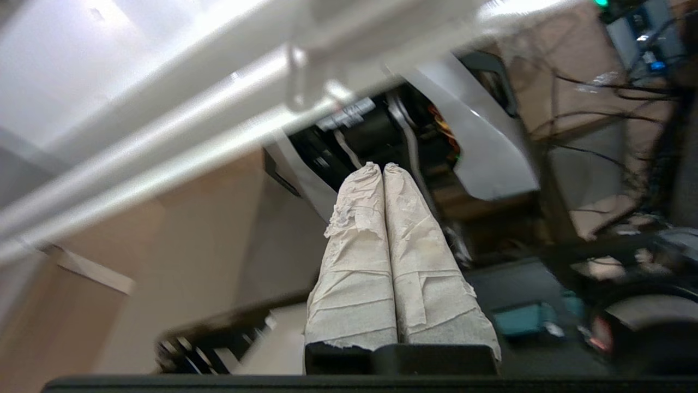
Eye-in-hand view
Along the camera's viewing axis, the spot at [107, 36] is 43.5 cm out.
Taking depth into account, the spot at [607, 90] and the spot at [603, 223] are 61.1 cm apart.
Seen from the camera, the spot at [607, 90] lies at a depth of 91.4 cm.
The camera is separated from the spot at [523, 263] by 37.2 cm.
